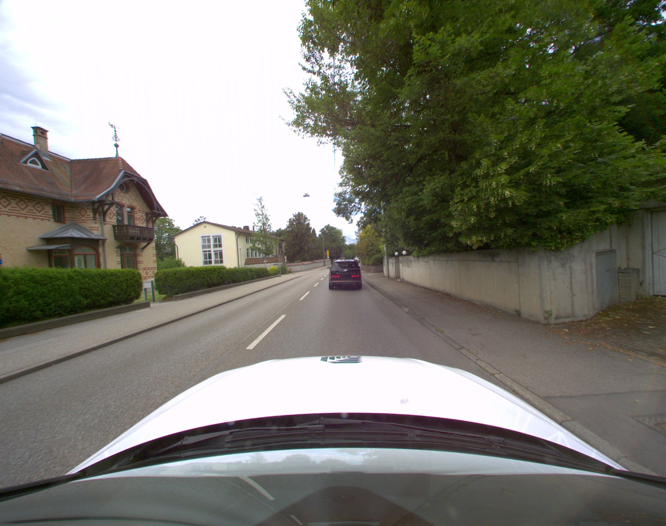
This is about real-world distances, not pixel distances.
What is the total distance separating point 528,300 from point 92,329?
1133cm

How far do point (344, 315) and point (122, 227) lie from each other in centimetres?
2116

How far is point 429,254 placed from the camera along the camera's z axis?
1078 centimetres

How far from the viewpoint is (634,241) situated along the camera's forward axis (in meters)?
6.33

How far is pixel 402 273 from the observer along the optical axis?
51.7 feet

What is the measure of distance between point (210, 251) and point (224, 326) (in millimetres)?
45662

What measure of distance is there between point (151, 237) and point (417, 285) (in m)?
22.6

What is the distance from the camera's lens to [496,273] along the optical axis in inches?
251

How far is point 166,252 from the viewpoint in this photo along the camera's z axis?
6848 centimetres

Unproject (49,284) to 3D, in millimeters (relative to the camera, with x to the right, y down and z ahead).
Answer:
(-8467, 662, 7323)

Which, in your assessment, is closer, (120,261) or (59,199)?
(59,199)

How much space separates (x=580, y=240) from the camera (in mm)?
4971

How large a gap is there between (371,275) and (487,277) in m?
20.0

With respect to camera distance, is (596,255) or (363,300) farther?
(363,300)

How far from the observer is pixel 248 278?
77.7 ft

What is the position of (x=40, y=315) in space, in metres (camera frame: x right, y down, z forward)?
(-8.53, 1.52, 7.16)

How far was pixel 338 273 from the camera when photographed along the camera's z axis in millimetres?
13350

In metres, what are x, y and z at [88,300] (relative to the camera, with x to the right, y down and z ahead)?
(-8.57, 1.34, 8.58)

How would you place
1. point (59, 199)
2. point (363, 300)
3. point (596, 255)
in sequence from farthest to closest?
point (59, 199)
point (363, 300)
point (596, 255)

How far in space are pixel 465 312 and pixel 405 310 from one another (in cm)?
167

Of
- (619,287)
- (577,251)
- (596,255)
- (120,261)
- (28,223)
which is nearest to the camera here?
(577,251)

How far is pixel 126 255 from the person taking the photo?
20.7 meters

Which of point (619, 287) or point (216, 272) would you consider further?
point (216, 272)
